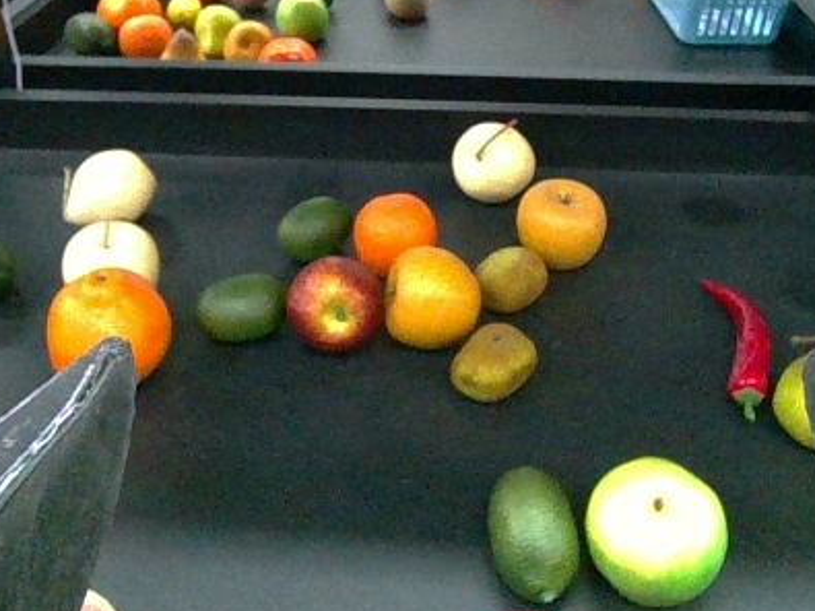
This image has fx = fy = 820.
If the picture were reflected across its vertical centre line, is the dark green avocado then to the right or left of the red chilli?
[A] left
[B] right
B
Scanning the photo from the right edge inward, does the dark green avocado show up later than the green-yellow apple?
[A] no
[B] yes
B
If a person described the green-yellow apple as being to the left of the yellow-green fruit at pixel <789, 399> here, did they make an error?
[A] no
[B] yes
A
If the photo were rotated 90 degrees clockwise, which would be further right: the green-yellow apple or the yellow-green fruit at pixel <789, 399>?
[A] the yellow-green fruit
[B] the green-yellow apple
A
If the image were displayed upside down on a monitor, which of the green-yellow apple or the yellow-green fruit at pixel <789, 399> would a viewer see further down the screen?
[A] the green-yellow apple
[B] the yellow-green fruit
B
